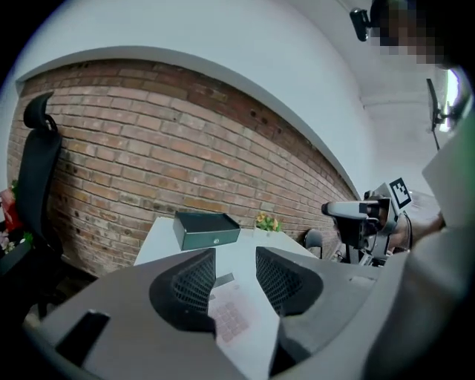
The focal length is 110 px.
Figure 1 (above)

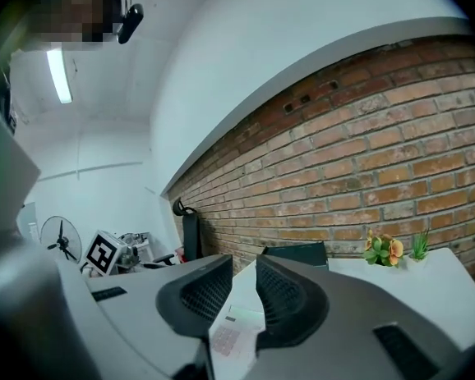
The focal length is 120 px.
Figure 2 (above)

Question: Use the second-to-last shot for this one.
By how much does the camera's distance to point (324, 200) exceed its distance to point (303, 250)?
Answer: about 16.8 in

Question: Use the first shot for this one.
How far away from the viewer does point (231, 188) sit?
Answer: about 23.1 in

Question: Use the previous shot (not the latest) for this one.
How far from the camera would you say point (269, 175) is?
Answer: about 26.0 in

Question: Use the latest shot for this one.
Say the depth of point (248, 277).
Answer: about 17.5 in

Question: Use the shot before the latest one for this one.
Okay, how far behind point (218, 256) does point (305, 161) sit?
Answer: about 15.7 in

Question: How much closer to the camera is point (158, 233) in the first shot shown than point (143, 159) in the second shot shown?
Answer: 77.4 in

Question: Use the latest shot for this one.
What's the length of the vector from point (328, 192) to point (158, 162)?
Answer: about 81.7 in

